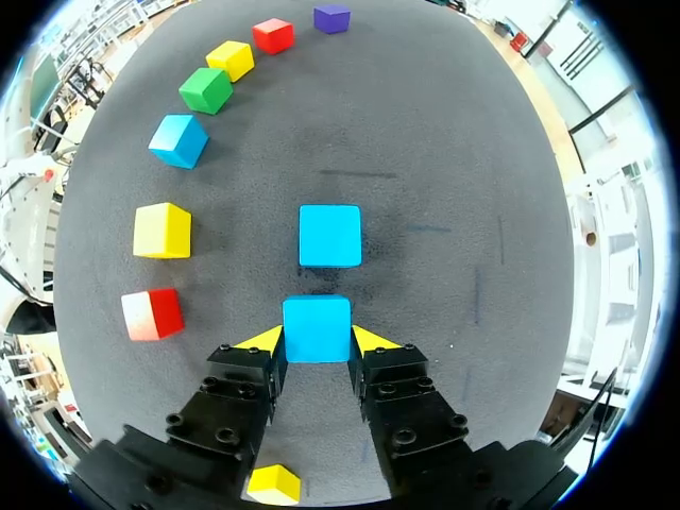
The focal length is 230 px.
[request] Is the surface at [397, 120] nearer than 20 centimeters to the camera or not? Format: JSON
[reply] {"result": true}
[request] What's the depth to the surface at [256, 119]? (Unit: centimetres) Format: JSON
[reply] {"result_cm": 14.5}
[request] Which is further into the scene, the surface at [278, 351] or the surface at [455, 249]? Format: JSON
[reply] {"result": "surface at [455, 249]"}
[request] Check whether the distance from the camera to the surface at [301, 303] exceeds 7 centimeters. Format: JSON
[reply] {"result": true}
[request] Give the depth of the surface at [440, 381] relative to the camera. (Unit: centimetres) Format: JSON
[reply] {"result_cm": 12.6}
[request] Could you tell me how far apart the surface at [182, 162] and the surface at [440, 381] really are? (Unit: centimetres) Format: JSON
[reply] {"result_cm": 24.4}
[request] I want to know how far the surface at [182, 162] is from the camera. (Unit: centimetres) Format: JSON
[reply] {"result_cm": 12.8}
